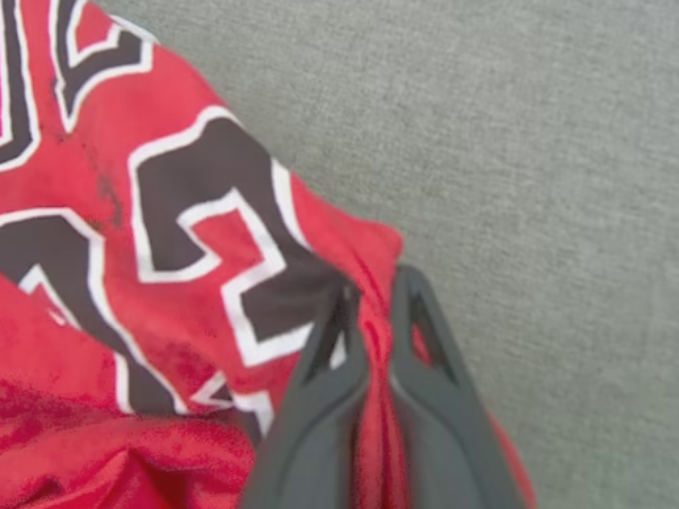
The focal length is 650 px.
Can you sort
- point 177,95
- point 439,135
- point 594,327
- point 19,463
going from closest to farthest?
point 177,95 → point 19,463 → point 594,327 → point 439,135

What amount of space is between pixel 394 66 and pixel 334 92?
23mm

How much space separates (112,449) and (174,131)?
71 mm

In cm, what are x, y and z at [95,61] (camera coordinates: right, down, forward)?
(-5.0, -4.0, 13.4)

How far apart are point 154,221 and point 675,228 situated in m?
0.156

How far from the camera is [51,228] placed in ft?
0.425

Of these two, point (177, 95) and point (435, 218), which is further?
point (435, 218)

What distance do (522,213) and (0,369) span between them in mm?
149

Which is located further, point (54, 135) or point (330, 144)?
point (330, 144)

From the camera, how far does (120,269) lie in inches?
4.77

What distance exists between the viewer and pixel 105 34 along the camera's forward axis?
0.136 meters

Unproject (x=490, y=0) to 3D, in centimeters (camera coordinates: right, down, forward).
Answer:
(5.5, -9.2, 22.9)

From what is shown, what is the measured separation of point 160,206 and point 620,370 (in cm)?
13.4

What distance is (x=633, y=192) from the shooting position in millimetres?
198

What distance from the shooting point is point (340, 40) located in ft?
0.735

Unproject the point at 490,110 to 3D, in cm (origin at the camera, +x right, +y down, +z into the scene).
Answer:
(5.0, -4.8, 21.0)

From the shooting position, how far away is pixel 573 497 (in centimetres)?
16.8

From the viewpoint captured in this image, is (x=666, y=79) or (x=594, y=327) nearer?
(x=594, y=327)

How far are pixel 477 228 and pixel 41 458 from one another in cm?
13.1

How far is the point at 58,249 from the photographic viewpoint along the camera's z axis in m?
0.128

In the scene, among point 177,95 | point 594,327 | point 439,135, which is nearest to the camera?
point 177,95

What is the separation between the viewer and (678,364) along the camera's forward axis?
0.178 meters

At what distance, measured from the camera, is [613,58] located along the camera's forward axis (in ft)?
0.712
